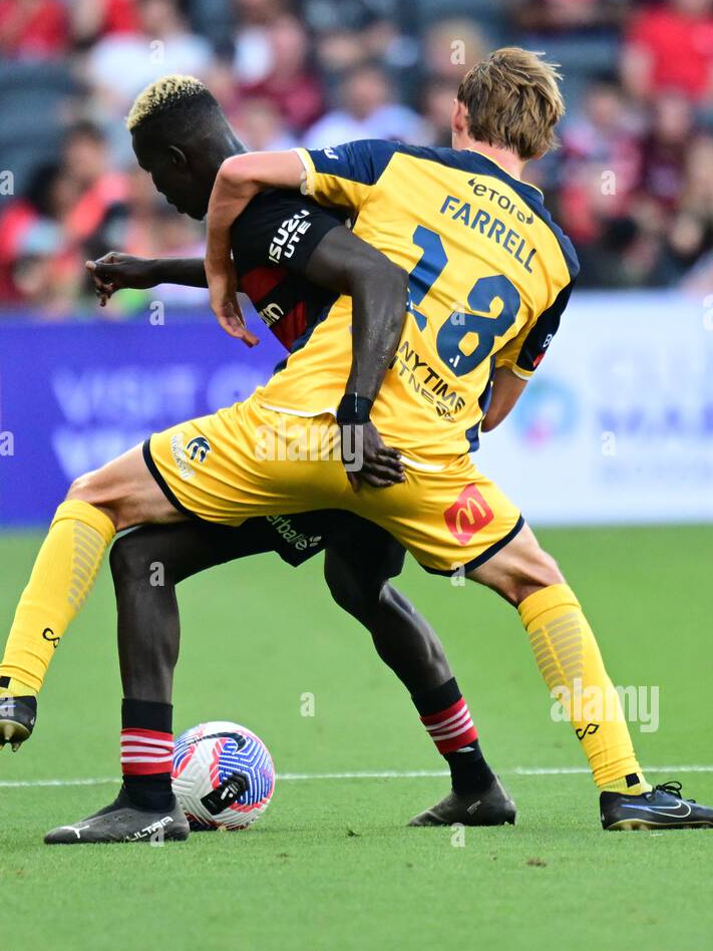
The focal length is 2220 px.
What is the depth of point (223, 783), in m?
6.133
